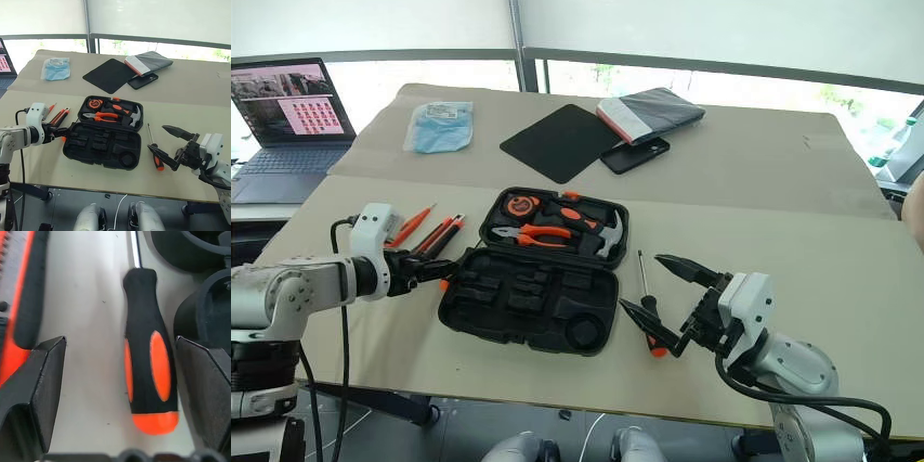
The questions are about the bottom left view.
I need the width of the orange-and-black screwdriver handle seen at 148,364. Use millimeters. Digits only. 24
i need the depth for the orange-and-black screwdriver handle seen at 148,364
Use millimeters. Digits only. 100
